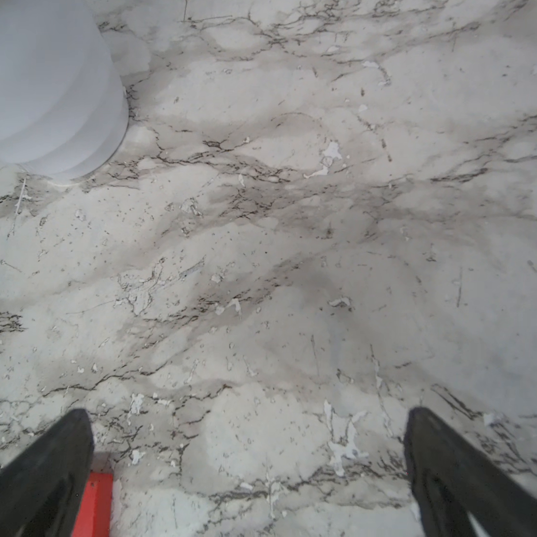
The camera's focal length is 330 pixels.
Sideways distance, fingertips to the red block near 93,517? Left by 7.5 cm.
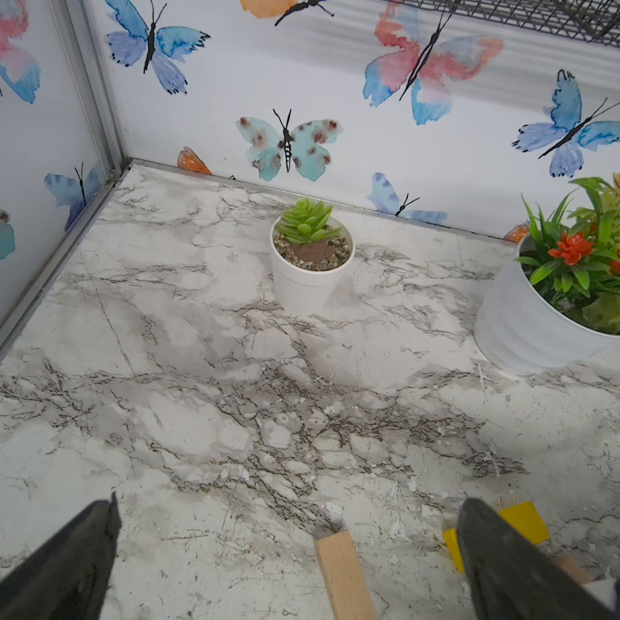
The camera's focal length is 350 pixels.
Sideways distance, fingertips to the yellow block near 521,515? Right by 21.9 cm.
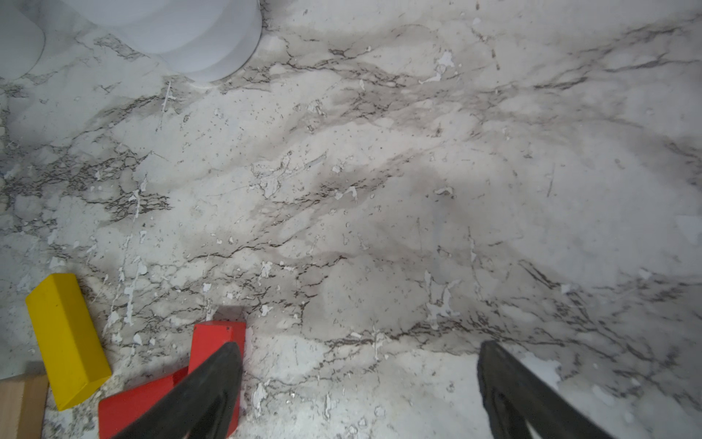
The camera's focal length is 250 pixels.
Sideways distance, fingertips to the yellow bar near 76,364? Left by 19.3 cm.
